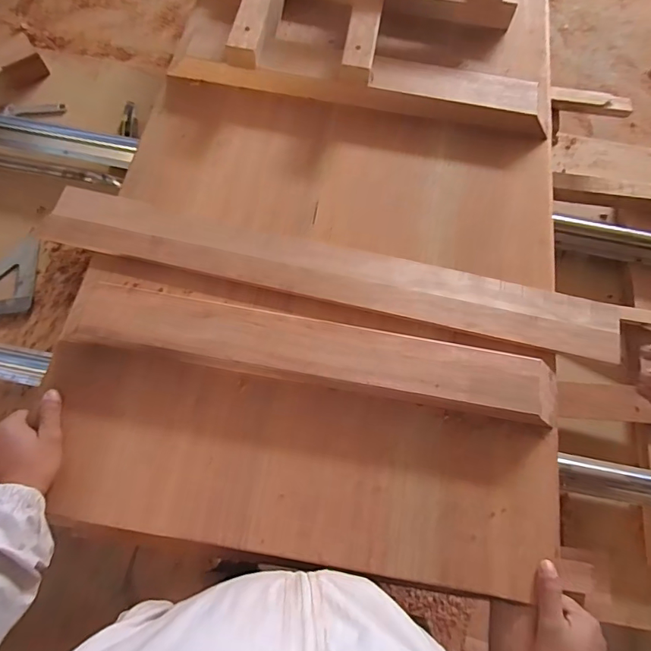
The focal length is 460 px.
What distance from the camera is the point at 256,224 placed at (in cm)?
65.1

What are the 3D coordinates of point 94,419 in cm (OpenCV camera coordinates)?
(-27.3, 11.1, 53.7)

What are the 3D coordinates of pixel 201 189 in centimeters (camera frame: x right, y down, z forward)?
(-18.4, -20.2, 67.4)

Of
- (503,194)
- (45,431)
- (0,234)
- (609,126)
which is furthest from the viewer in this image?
(609,126)

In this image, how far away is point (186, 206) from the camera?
0.656 m

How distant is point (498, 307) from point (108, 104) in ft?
3.348

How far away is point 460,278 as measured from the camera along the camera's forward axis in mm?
619

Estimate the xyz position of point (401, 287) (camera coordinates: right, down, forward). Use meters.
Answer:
(0.102, -0.051, 0.607)

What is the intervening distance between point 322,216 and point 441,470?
381mm

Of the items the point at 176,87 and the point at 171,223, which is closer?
the point at 171,223

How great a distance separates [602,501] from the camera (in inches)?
27.56

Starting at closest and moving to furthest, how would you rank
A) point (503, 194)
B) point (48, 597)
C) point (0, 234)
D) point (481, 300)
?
point (481, 300), point (503, 194), point (0, 234), point (48, 597)

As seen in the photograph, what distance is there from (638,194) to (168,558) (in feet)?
4.904

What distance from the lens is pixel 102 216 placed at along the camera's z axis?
0.629 m

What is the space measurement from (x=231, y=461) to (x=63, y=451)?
18.9 centimetres

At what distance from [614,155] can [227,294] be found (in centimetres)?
95.8

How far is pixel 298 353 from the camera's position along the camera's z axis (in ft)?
1.808

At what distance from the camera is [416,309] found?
60.1cm

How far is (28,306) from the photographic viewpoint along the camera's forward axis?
804mm

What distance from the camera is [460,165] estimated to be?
0.710m

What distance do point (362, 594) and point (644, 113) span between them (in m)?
2.354

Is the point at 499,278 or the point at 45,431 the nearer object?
the point at 45,431

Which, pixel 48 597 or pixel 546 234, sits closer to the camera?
pixel 546 234
